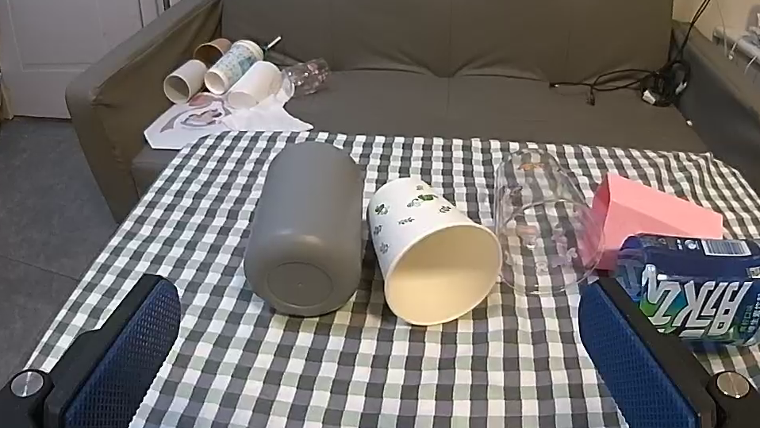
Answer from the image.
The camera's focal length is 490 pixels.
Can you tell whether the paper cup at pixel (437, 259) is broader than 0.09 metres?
No
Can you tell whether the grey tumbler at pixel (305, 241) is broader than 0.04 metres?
Yes
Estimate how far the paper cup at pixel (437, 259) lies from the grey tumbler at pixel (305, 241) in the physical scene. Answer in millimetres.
78 millimetres
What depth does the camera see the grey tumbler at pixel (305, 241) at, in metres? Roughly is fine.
0.26 metres
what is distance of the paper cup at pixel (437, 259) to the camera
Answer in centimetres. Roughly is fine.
28 centimetres
